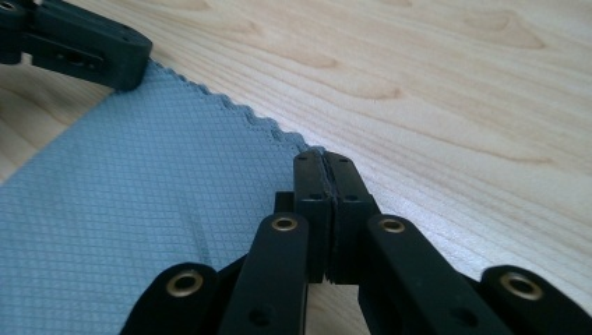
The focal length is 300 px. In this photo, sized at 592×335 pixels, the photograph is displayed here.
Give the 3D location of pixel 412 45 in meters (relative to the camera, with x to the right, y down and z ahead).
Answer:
(0.058, -0.060, 0.150)

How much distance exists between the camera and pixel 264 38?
6.20 inches

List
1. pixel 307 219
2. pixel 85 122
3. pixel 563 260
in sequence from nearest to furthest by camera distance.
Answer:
1. pixel 307 219
2. pixel 563 260
3. pixel 85 122

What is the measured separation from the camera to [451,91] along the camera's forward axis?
137 millimetres

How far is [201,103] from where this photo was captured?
126mm

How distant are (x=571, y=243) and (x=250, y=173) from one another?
4.54 inches

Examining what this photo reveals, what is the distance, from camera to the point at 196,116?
4.83 inches

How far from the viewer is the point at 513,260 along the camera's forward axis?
0.105 metres

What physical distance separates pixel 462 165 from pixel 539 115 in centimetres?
4.4

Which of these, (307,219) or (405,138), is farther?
(405,138)

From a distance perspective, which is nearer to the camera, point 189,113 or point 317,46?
point 189,113

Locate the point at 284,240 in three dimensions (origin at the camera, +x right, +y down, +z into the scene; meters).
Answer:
(-0.002, 0.015, 0.063)

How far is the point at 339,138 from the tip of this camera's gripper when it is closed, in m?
0.027

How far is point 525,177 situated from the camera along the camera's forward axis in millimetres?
117

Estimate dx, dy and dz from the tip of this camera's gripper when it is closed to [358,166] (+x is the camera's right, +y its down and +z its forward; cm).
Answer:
(1.7, -0.7, 1.1)

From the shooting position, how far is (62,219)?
118 mm

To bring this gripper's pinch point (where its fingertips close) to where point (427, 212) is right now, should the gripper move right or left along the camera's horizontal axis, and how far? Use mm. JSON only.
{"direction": "right", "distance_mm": 41}

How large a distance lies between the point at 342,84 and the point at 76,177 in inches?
4.82

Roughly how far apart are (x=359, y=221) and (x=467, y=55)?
0.119m

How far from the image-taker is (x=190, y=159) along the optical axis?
0.111 meters

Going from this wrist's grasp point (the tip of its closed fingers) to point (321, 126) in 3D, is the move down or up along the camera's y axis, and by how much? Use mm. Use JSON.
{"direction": "up", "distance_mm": 24}

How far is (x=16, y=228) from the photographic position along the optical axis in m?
0.118

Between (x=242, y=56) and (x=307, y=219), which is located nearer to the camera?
(x=307, y=219)

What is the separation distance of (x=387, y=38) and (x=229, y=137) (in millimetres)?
97

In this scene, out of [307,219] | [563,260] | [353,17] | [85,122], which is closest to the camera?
[307,219]

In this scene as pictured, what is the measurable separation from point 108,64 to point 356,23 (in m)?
0.121

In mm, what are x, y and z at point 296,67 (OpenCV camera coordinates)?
(1, -48, 148)
